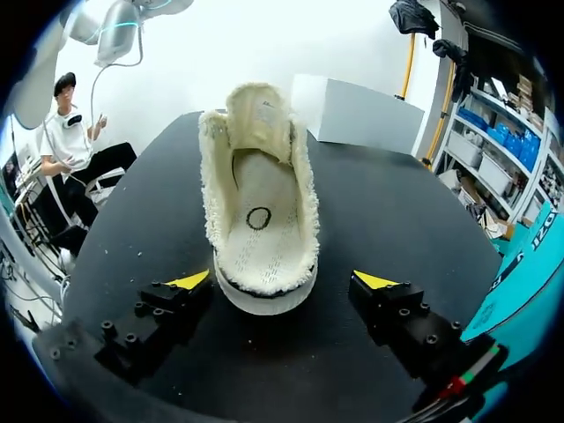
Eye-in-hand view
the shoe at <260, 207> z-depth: 188 millimetres
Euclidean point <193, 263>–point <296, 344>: 106 millimetres
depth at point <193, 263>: 142 millimetres
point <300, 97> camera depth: 474 millimetres
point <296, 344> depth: 104 millimetres
